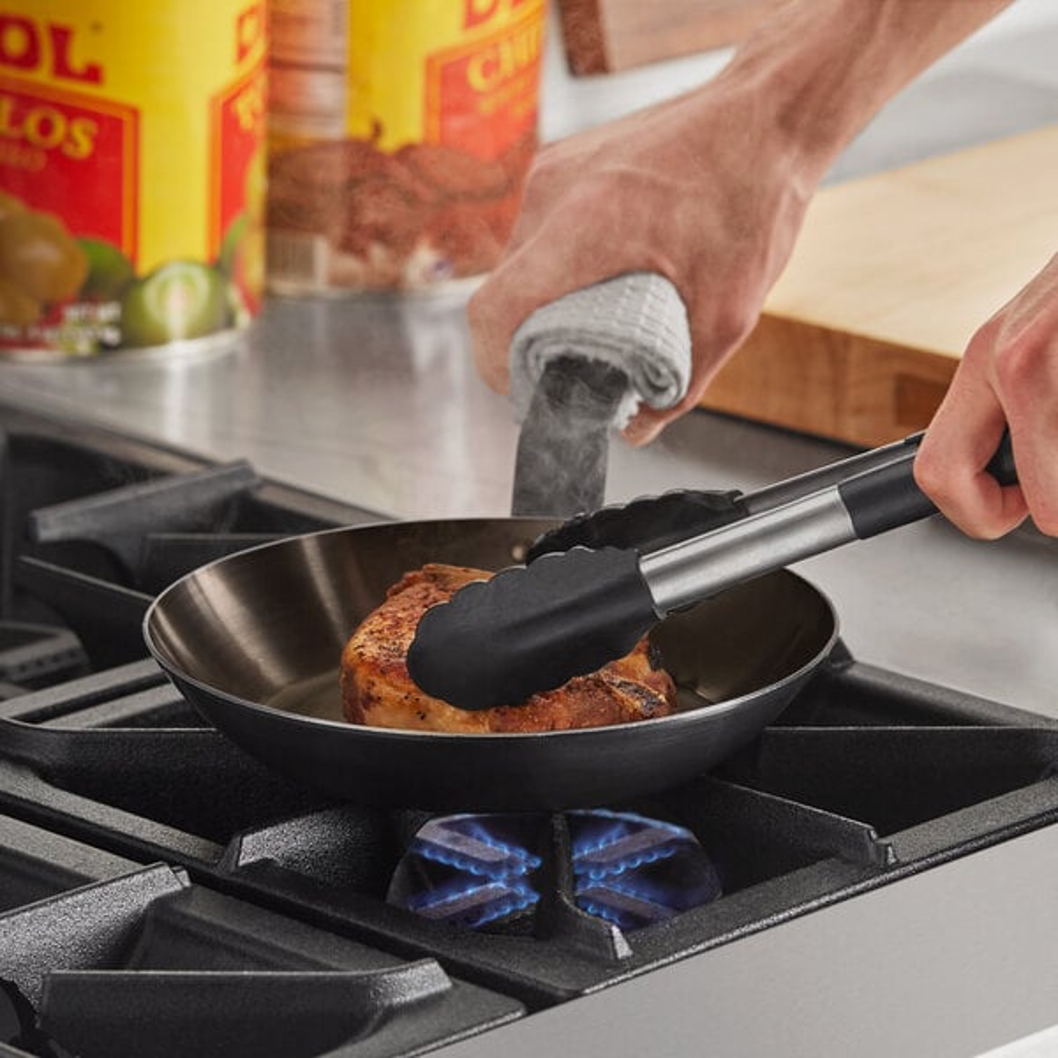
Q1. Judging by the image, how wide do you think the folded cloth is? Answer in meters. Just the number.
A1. 0.07

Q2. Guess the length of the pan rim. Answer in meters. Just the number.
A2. 0.22

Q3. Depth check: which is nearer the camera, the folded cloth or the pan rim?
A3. pan rim

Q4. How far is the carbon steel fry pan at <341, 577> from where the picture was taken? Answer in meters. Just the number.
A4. 1.30

